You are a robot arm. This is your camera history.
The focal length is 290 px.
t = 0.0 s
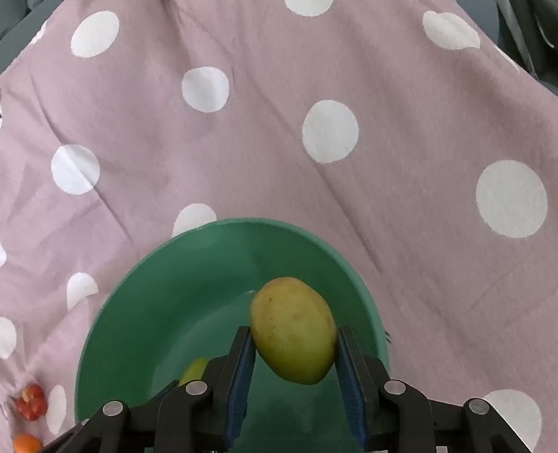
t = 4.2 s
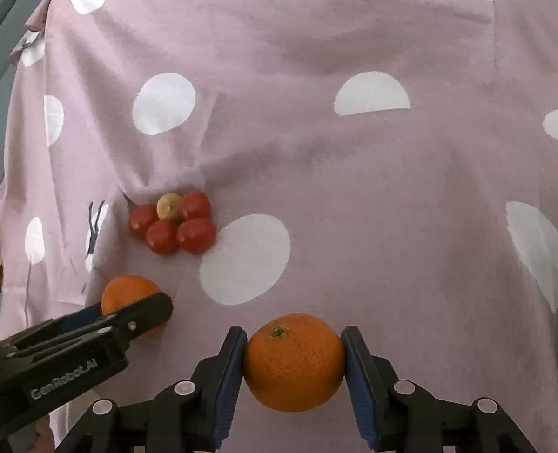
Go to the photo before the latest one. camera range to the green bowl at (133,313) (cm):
20.3
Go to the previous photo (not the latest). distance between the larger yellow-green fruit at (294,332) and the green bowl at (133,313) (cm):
16.4
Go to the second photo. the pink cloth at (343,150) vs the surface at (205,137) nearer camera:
pink cloth at (343,150)
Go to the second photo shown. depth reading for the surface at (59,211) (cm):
28.5
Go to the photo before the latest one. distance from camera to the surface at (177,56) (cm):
31.1
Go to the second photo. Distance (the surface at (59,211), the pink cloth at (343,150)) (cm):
33.4
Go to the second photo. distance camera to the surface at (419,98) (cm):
21.8
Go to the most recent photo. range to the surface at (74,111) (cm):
25.6
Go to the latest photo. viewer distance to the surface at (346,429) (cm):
10.9
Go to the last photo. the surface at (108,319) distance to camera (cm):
12.4
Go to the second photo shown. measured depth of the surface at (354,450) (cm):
10.1
